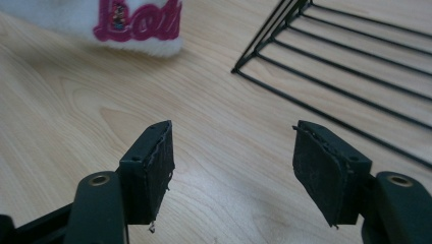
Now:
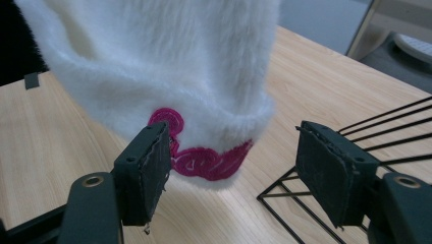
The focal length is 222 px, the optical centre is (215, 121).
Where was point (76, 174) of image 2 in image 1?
[2, 96]
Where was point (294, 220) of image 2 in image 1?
[278, 82]
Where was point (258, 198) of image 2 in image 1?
[233, 72]
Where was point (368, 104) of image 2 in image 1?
out of view
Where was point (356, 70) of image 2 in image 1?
out of view
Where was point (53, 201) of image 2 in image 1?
out of view
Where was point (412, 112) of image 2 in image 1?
out of view
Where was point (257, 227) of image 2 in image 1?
[236, 96]
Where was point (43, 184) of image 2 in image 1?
out of view
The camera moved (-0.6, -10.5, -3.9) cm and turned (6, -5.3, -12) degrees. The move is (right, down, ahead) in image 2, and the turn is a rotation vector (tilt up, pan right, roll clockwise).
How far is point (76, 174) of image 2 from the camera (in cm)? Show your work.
In image 1: (2, 96)
Lens distortion: small
Corrected for the turn = (2, 96) rotated by (-6, 5.3, 12) degrees = (47, 83)
Shift in y = 83 - 174 = -91 px
Pixels from centre = 83 - 121 = -38 px
Depth = (focal length * move down - pixels from centre * move ahead) / shift = (222 * (-10.5) - (-38) * (-3.9)) / (-91) = (-2331 - 148.2) / (-91) = -2479.2 / (-91) = 27.2 cm
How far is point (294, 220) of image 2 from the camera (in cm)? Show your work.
In image 1: (278, 82)
Lens distortion: small
Corrected for the turn = (278, 82) rotated by (-6, 5.3, 12) degrees = (305, 121)
Shift in y = 121 - 220 = -99 px
Pixels from centre = 121 - 121 = 0 px
Depth = (focal length * move down - pixels from centre * move ahead) / shift = (222 * (-10.5) - 0 * (-3.9)) / (-99) = (-2331 - 0) / (-99) = -2331 / (-99) = 23.5 cm
